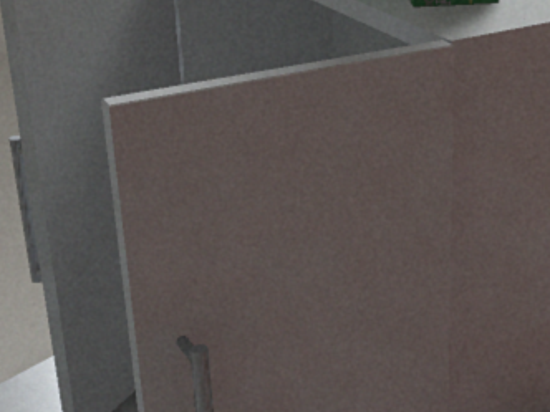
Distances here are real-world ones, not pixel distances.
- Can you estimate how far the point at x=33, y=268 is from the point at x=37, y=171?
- 0.119 m
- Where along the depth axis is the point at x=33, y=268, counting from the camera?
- 1.131 m
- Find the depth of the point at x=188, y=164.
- 0.730 m
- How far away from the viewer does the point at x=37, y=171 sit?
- 1.049 m
